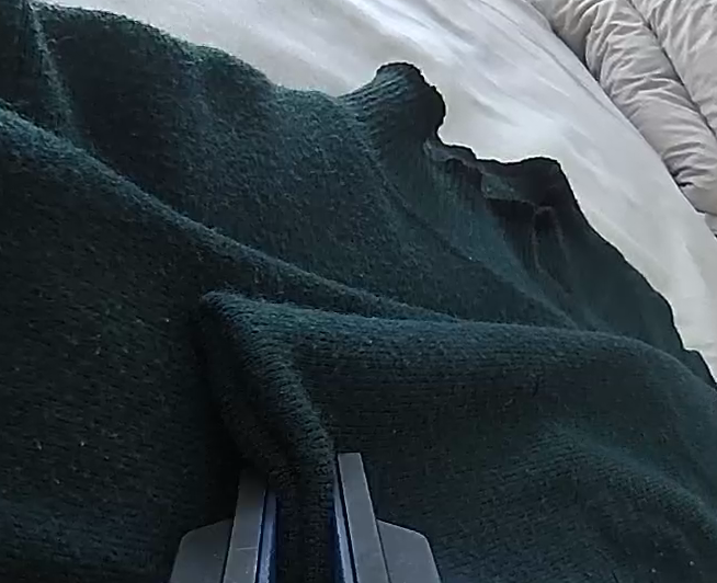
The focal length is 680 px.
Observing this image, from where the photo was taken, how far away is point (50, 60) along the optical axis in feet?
0.41

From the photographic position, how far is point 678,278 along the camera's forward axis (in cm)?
48.2

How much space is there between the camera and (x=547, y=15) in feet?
3.58

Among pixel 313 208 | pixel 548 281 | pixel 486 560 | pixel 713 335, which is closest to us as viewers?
pixel 486 560

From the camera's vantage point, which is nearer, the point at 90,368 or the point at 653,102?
the point at 90,368

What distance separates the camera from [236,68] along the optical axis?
16.9cm

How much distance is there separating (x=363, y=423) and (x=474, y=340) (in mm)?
40

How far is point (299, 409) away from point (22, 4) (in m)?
0.10

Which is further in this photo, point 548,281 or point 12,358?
point 548,281

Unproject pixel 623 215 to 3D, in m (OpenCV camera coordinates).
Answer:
(0.191, -0.055, 0.458)

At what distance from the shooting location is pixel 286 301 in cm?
13.9

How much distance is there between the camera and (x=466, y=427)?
152 mm

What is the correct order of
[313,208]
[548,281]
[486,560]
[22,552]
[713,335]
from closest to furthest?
[22,552]
[486,560]
[313,208]
[548,281]
[713,335]

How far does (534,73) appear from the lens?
1.825 ft

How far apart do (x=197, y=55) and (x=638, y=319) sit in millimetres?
226

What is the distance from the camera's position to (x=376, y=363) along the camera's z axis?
0.445ft

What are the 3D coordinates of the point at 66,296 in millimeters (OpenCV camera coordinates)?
(-46, 1, 99)

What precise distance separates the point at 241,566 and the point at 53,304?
0.05 meters

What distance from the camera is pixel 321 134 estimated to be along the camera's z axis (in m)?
0.18

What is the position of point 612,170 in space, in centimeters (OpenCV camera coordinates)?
(21.4, -10.1, 53.5)

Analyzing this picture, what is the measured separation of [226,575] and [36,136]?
7.6 cm

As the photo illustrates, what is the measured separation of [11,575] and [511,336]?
0.422 ft

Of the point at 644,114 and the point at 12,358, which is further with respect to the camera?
the point at 644,114
